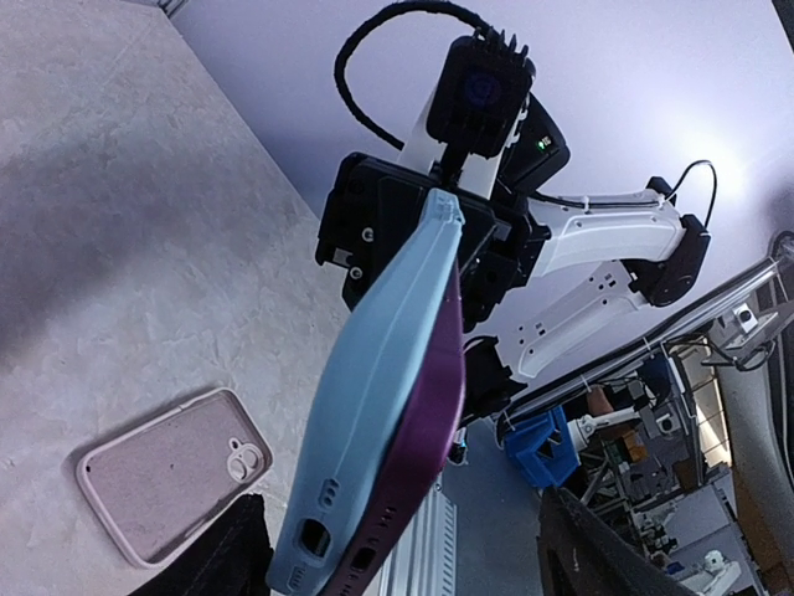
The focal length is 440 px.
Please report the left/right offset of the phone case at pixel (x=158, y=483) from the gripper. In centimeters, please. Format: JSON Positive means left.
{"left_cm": 14.8}
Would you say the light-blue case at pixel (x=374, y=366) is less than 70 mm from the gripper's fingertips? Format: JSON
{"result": true}
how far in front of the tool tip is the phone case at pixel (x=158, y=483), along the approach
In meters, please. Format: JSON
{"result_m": 0.091}
